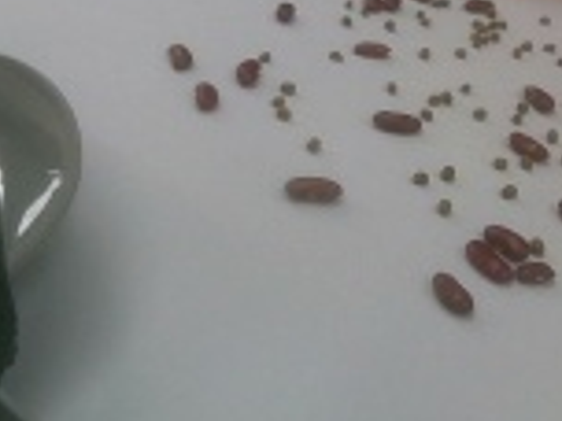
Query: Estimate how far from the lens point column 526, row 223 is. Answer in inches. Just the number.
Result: 10.0
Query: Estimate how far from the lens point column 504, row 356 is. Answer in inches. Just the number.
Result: 8.1
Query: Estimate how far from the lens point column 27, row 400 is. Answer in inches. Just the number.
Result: 7.1
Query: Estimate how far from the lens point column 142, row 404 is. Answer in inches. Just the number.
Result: 7.2
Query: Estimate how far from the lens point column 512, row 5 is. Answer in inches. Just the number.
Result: 16.0
